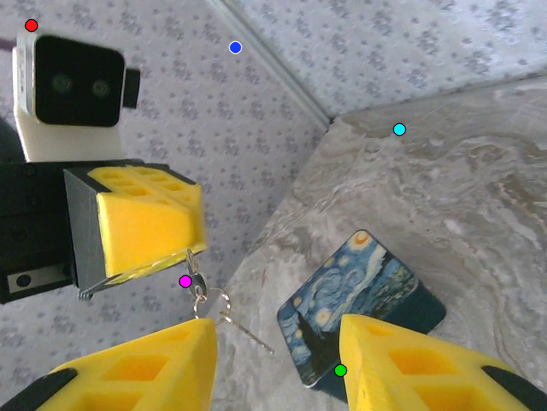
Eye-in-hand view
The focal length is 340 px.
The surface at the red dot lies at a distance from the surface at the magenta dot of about 22 inches.
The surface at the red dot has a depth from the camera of 23 inches.
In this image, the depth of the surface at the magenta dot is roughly 30 inches.
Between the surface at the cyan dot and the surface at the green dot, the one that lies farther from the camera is the surface at the cyan dot.
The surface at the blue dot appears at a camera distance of 30 inches.
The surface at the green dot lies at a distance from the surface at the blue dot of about 27 inches.
